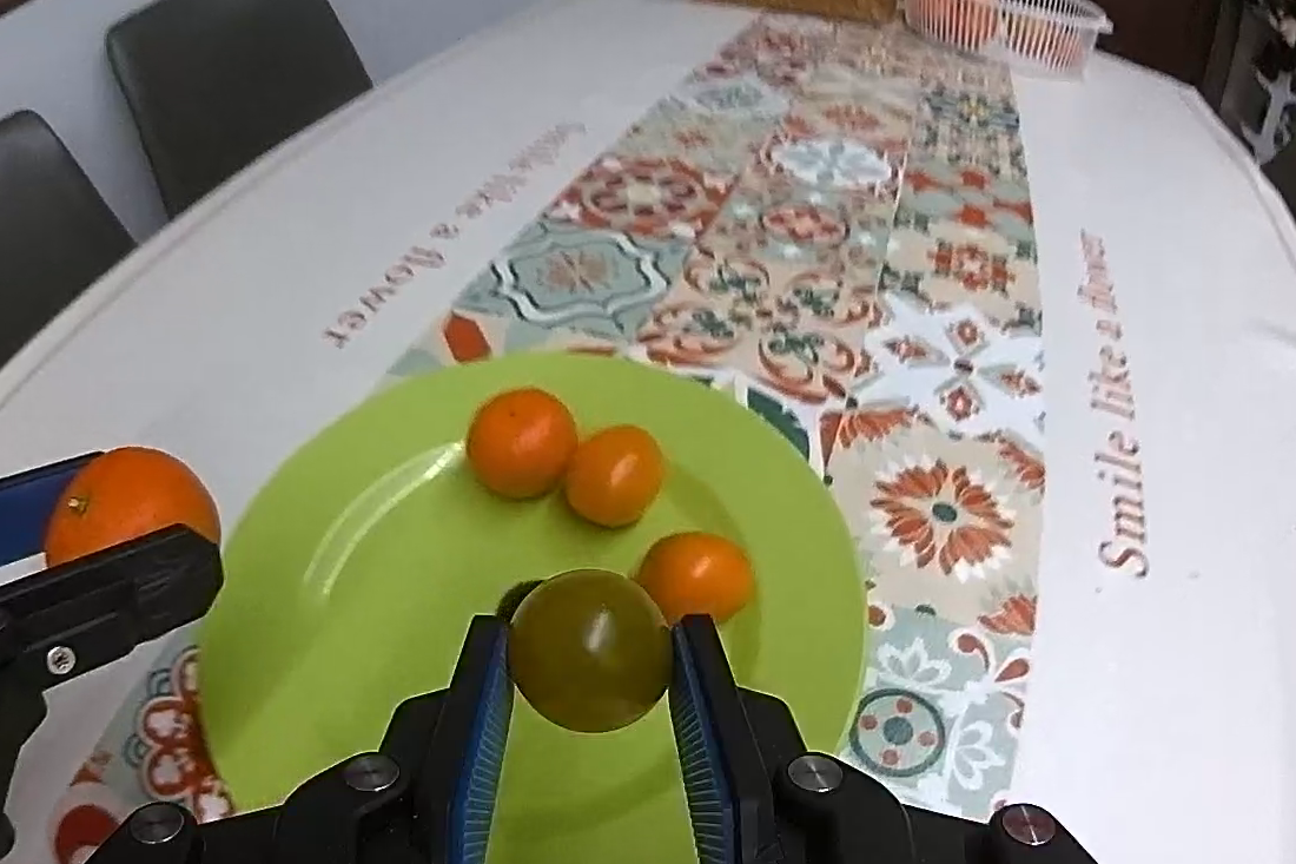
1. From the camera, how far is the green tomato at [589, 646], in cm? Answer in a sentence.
The green tomato at [589, 646] has a depth from the camera of 10.9 cm.
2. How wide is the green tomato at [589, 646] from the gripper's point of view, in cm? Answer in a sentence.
Measured across, the green tomato at [589, 646] comes to 2.6 cm.
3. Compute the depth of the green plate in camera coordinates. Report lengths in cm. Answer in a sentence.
The depth of the green plate is 25.7 cm.
